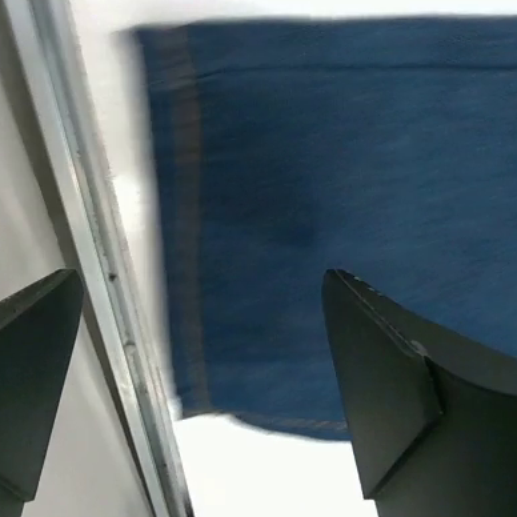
Work out how far left or right the blue denim is from the claw.
7.5 cm right

Range to the blue denim?
15.1 cm

